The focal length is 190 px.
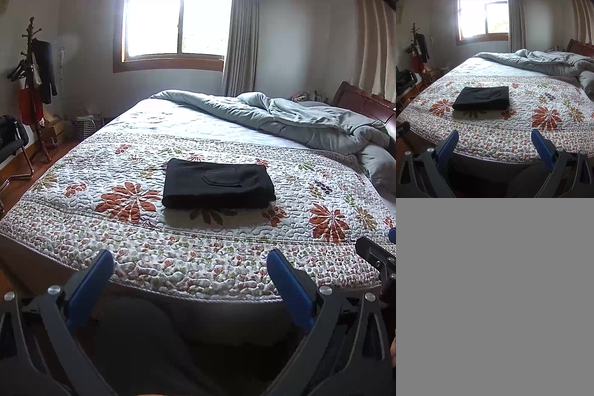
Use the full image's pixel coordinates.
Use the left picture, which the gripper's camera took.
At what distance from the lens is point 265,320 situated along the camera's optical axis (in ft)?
1.098

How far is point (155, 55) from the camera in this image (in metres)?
1.793

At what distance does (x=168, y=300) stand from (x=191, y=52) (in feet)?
8.211

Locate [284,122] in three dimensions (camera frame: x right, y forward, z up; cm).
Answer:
(56.2, 105.3, 49.0)

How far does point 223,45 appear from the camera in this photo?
1.721m

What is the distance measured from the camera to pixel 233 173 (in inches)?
22.17

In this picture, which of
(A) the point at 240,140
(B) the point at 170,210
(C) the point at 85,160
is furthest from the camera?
(A) the point at 240,140

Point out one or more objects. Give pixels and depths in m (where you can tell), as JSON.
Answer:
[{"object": "floral quilt", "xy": [158, 243], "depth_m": 0.405}, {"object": "window", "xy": [177, 31]}, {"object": "rumpled grey duvet", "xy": [296, 119], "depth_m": 1.014}, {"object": "coat rack", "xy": [32, 96]}]

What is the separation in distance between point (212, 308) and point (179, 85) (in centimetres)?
234.7

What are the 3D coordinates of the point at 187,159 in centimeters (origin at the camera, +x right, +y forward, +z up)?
(-3.9, 72.3, 14.9)

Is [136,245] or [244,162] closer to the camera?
[136,245]

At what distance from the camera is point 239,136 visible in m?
1.042

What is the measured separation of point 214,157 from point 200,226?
0.390 meters

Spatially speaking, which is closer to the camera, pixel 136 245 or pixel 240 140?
pixel 136 245

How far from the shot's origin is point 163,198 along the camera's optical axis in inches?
18.79

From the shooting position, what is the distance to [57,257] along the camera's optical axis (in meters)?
0.328

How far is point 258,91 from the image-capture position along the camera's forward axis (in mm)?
1910

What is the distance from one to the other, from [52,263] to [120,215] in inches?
8.73
